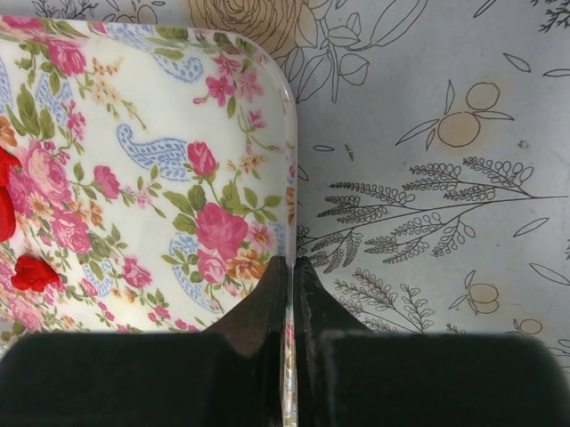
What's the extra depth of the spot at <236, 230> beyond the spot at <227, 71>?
2.8 centimetres.
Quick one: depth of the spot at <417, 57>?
10.8 centimetres.
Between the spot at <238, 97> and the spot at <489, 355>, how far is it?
11.5 centimetres.
